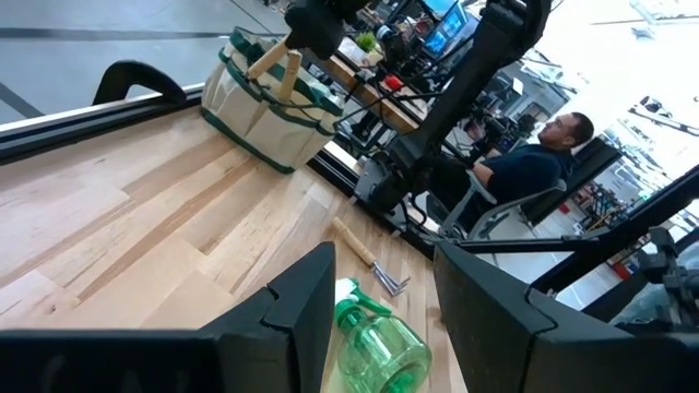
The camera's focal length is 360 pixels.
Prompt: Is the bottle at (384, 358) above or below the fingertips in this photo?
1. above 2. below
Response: 2. below

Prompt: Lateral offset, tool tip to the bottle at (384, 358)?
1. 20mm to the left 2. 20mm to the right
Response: 2. 20mm to the right

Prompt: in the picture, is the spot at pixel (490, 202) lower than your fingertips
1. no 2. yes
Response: 1. no

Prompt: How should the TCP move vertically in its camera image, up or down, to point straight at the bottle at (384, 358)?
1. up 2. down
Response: 2. down

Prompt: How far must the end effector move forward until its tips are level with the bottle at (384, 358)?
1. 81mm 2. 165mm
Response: 2. 165mm

